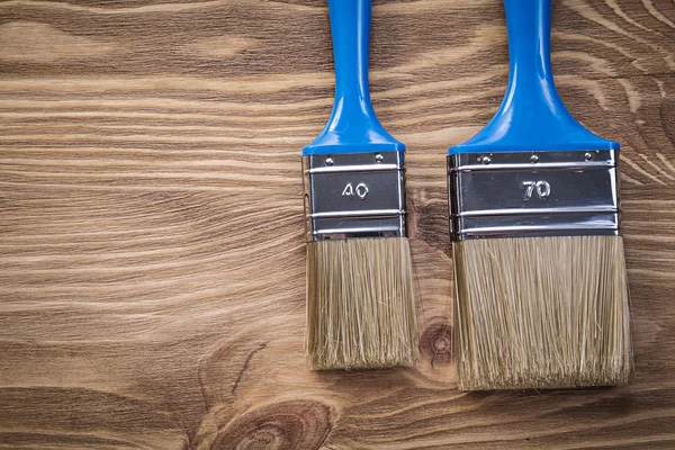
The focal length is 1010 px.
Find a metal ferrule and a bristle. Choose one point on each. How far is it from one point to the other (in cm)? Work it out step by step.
Metal ferrule: at (533, 195), depth ≈ 41.9 cm
Bristle: at (542, 313), depth ≈ 41.3 cm
Gap across the image ≈ 4.9 cm
Depth gap = 41.9 − 41.3 = 0.6 cm
Straight-line distance = √(gap across the image² + depth gap²) = √(4.9² + 0.6²) = 4.9 cm
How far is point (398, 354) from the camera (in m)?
0.415
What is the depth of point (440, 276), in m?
0.443
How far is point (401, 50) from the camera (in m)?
0.446
